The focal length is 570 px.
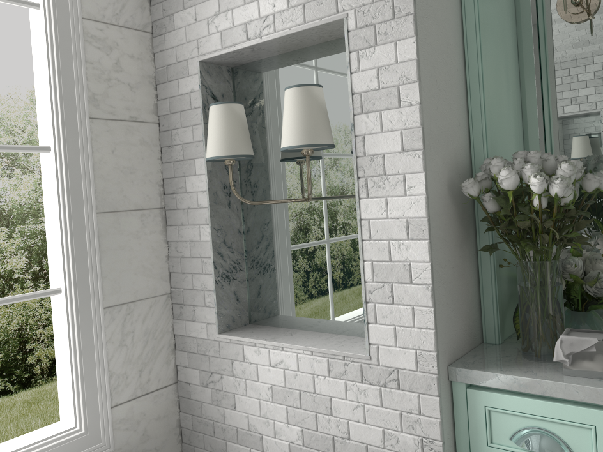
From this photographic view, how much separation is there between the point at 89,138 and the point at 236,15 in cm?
73

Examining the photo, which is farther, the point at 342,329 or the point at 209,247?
the point at 209,247

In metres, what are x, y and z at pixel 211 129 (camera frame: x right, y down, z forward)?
(-0.33, -0.35, 2.05)

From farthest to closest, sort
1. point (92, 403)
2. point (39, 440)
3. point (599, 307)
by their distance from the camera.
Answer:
point (92, 403) → point (39, 440) → point (599, 307)

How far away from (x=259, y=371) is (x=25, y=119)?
620cm

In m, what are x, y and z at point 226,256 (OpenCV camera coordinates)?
(-0.31, 0.12, 2.31)

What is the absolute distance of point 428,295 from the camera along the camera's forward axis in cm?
169

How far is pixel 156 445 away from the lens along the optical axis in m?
2.37

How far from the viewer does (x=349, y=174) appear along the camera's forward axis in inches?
80.5

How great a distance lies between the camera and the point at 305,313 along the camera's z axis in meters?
2.23

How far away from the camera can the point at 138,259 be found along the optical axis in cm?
231

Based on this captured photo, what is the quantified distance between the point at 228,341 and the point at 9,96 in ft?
19.9

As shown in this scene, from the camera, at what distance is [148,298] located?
7.69ft

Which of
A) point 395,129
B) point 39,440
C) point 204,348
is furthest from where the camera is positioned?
point 204,348

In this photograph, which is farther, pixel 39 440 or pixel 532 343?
pixel 39 440

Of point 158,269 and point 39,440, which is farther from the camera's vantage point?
point 158,269

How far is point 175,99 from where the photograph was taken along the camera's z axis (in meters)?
2.32

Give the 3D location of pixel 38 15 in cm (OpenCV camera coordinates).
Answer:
(-96, -77, 203)

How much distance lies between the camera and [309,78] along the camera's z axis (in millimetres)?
2116

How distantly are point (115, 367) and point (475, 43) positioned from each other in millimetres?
1787

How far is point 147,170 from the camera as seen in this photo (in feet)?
7.70

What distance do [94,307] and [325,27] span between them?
1.33 m

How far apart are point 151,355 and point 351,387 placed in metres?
0.90
